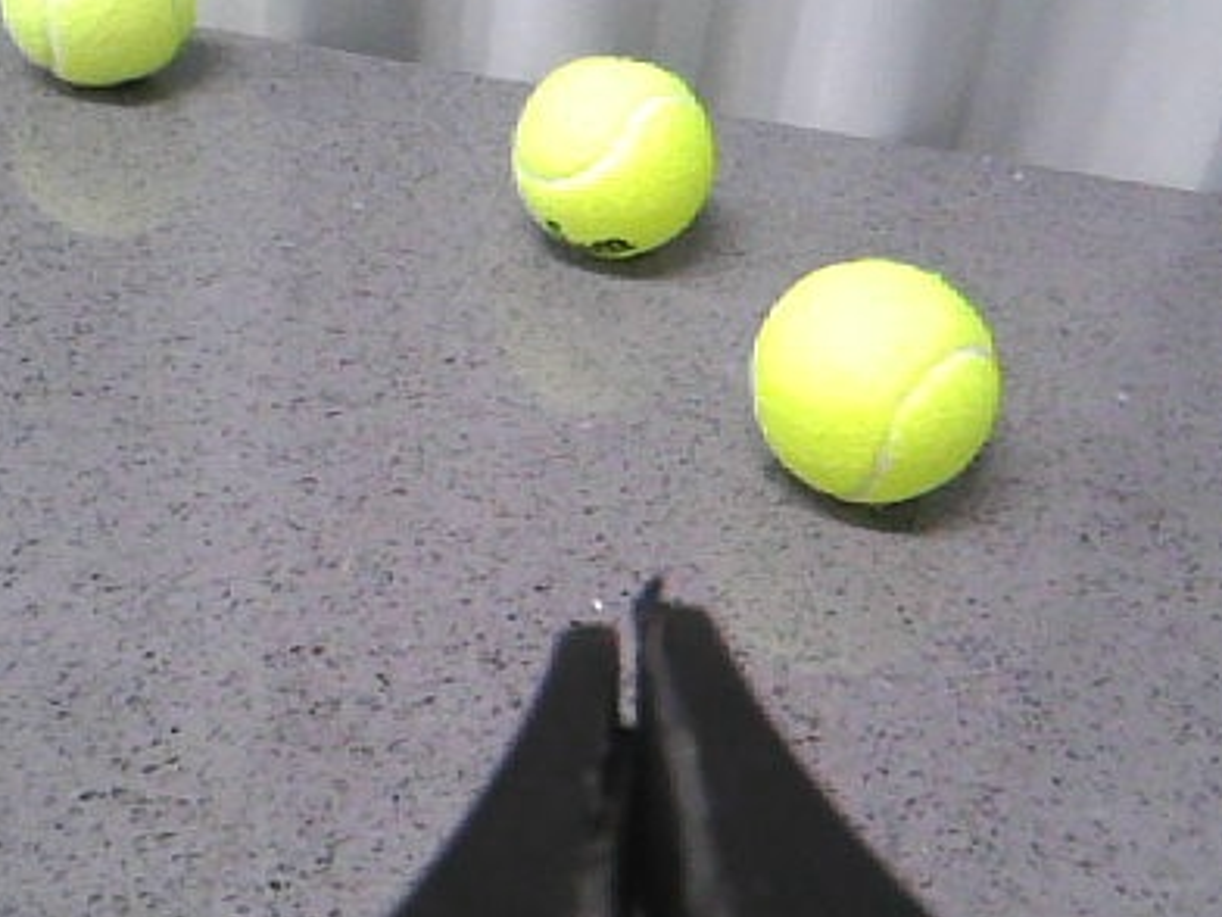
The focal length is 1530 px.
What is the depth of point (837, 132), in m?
0.64
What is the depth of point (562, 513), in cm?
40.8
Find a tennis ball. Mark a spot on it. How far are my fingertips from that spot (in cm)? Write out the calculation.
Where the fingertips would meet: at (649, 731), depth ≈ 11.7 cm
Tennis ball: at (874, 360), depth ≈ 39.7 cm
Ahead = object depth - fingertip depth = 39.7 - 11.7 = 28.0 cm
Right of the fingertips ≈ 6.5 cm
Down from the fingertips ≈ -1.9 cm
Total distance = √(ahead² + right² + down²) = √(28.0² + 6.5² + (-1.9)²) = 28.8 cm
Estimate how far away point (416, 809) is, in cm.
32.2
